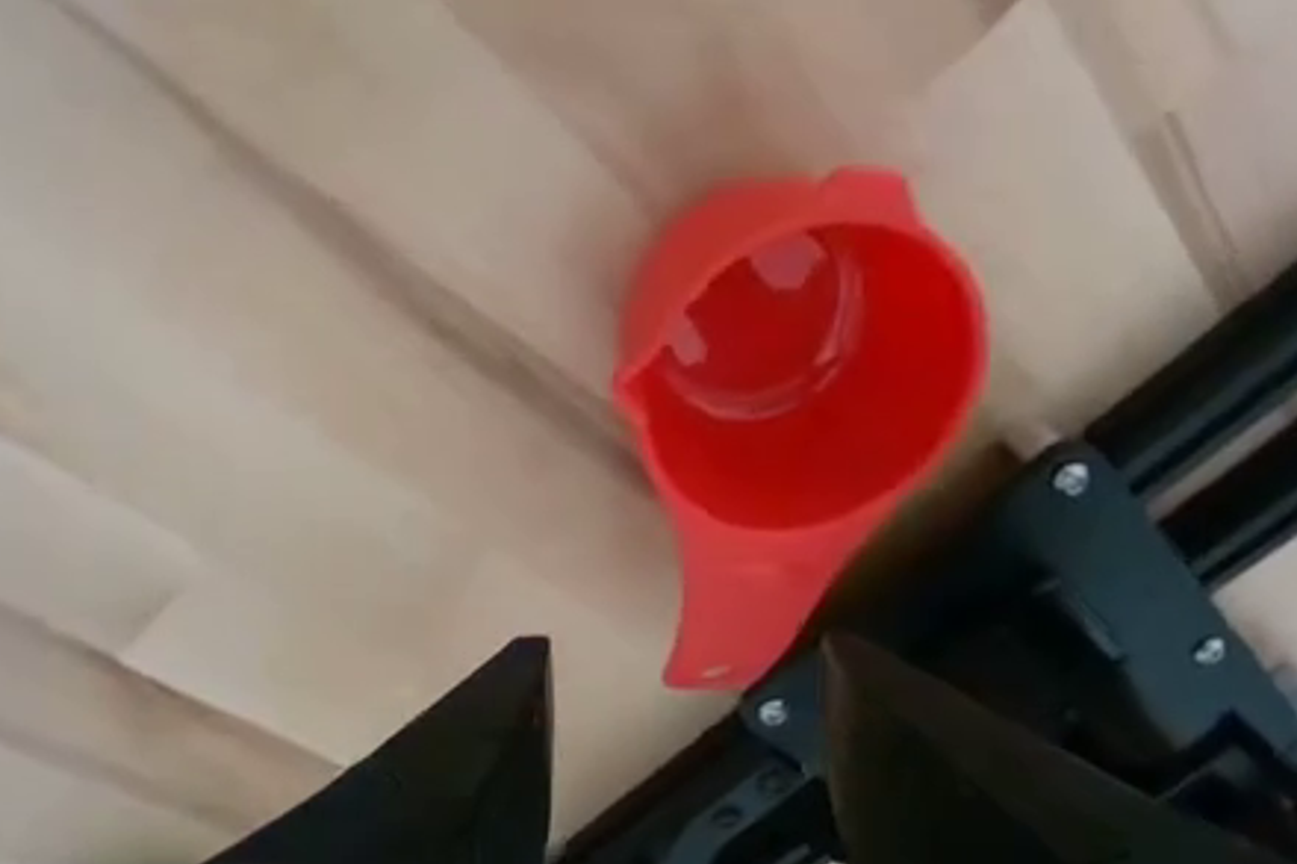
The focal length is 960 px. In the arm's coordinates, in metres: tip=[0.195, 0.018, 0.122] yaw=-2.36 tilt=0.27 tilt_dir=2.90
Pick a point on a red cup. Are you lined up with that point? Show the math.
Red cup: pixel (806, 319)
Going straight down, the gripper lands at: (559, 253)
Gap right in the picture ≈ 0.057 m
Gap up in the picture ≈ -0.015 m
Picture right, in the arm's axes = (cos(yaw), sin(yaw)) = (cos(-2.36), sin(-2.36)) = (-0.710, -0.704)
Picture up, in the arm's axes = (-sin(yaw), cos(yaw)) = (0.704, -0.710)
Move = gap right * picture right + gap up * picture up = 0.057 * (-0.710, -0.704) + (-0.015) * (0.704, -0.710) = (-0.051, -0.029) m
Target = tip + move = (0.195, 0.018) + (-0.051, -0.029) = (0.144, -0.011) m
Distance to move = sqrt((-0.051)^2 + (-0.029)^2) = 0.059 m
Lined up (within 0.02 m)? 0.059 >= 0.02, so no
